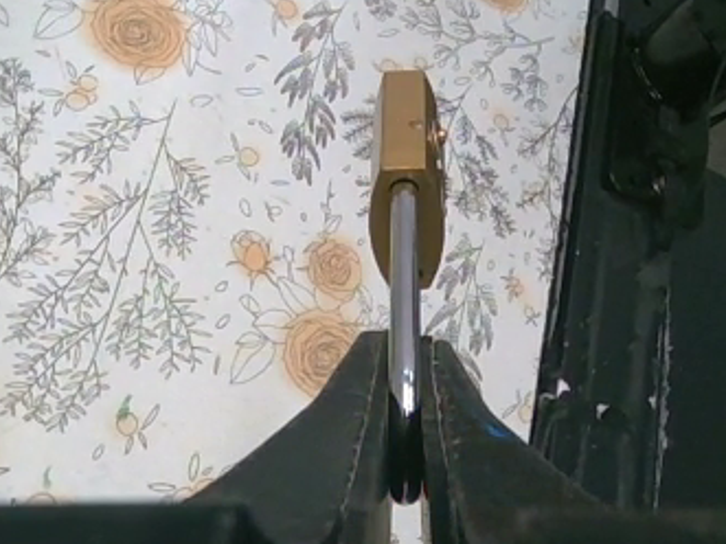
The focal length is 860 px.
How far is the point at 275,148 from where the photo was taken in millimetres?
405

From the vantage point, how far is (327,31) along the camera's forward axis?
0.44m

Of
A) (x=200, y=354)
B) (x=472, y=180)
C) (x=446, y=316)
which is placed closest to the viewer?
(x=200, y=354)

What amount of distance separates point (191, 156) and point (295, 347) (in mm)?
97

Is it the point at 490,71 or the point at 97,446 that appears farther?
the point at 490,71

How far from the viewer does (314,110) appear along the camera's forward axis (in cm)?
42.1

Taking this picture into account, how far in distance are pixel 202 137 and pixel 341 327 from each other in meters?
0.11

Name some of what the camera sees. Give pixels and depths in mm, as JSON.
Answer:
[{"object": "padlock", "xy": [406, 141], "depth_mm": 139}]

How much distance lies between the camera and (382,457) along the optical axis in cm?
10.4

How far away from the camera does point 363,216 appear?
16.22 inches

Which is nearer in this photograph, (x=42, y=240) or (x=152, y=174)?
(x=42, y=240)

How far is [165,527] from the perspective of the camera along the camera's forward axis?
37 mm

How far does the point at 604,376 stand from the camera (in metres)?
0.44

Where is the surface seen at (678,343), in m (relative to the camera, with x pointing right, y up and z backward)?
(0.174, -0.039, -0.465)

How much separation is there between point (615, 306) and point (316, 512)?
1.338 ft

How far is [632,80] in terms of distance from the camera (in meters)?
0.51

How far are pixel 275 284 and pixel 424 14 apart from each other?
18.7cm

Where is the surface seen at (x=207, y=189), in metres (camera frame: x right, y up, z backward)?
(-0.068, 0.036, -0.384)
